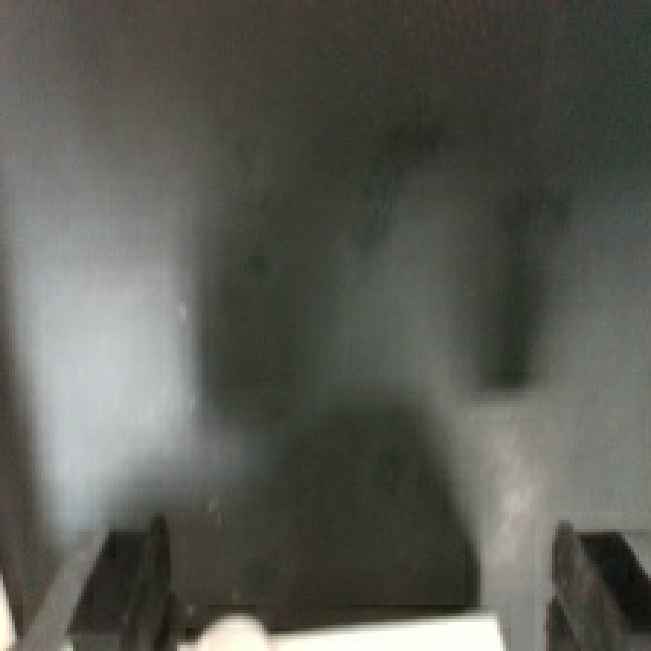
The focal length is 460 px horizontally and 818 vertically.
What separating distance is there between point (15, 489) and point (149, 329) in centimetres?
4.0

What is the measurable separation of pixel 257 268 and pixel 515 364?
5.6 centimetres

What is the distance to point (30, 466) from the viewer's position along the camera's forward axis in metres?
0.103

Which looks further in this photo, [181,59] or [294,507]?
[294,507]

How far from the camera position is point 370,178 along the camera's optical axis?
3.52 inches

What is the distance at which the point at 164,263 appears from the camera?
0.093m

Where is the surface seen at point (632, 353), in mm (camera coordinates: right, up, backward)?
(65, -4, -99)

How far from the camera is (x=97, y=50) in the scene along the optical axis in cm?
8.3

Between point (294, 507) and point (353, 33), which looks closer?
point (353, 33)

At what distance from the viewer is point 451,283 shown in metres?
0.095

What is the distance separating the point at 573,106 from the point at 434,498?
0.179 feet

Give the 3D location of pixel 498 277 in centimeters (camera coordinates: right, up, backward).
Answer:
(3.5, 0.5, -9.5)

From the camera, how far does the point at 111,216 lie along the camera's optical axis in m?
0.090

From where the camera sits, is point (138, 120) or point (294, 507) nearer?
point (138, 120)

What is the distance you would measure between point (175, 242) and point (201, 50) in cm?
2.2

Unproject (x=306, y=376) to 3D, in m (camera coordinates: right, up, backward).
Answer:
(-0.005, -0.007, -0.099)

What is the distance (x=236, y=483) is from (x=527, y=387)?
66 millimetres

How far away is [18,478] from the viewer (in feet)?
0.340

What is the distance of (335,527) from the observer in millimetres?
108

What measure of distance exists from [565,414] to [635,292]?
2.0 centimetres

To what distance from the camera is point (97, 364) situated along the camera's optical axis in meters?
0.098
